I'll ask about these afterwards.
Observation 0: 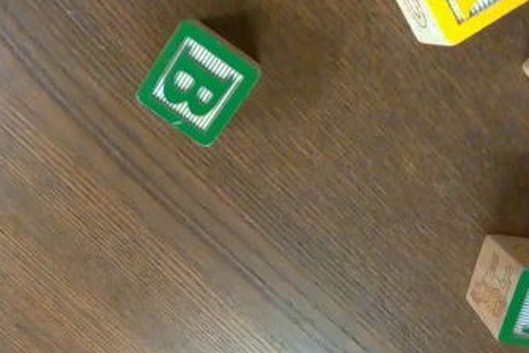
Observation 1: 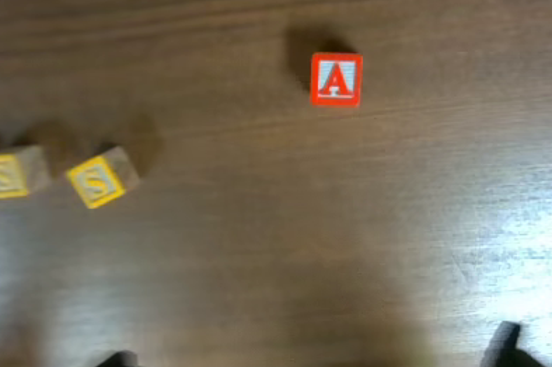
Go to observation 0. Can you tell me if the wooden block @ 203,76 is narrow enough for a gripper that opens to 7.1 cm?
Yes.

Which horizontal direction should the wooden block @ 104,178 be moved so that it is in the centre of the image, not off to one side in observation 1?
Right.

